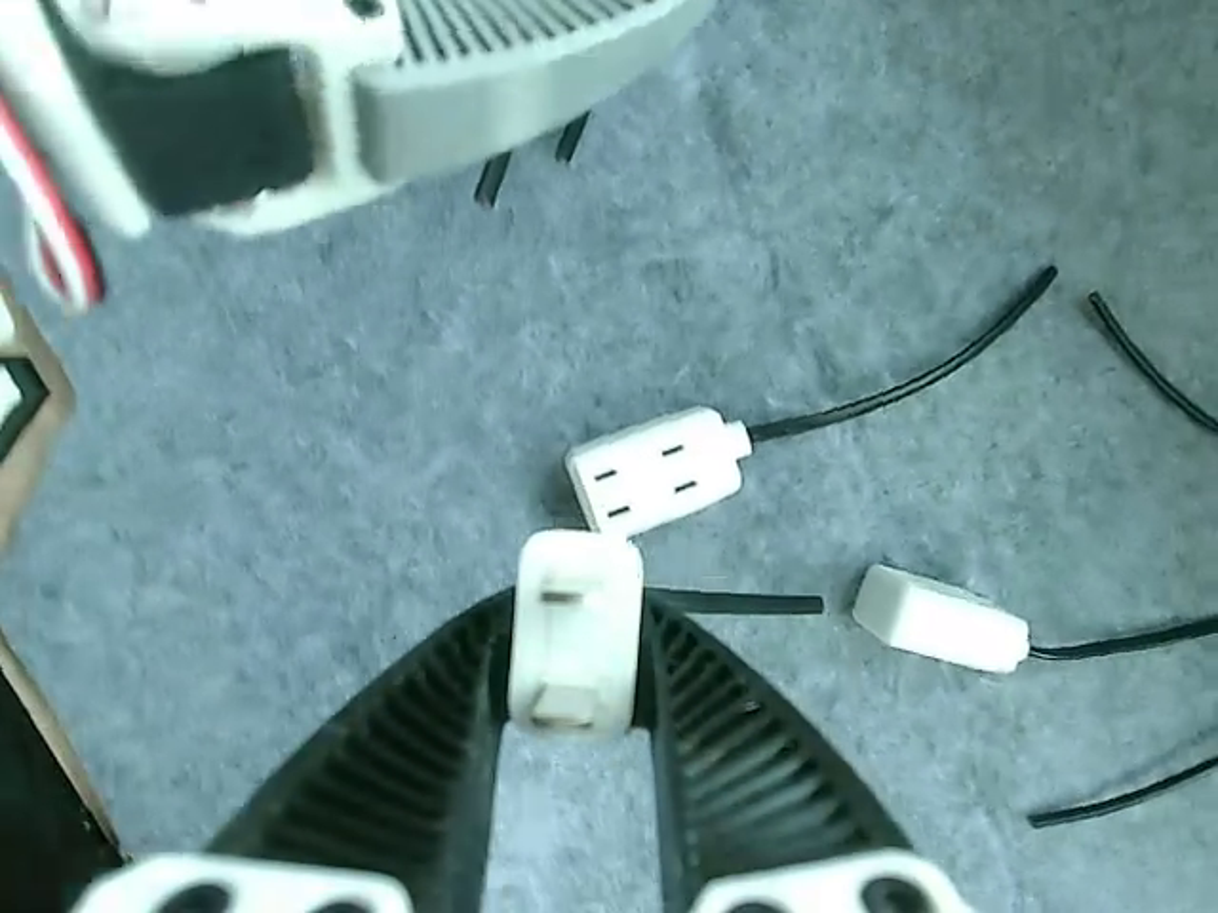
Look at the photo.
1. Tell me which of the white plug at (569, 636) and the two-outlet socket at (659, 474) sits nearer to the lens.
That's the white plug.
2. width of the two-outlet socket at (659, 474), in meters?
Close to 0.030 m.
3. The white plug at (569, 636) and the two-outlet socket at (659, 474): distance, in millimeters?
About 139 mm.
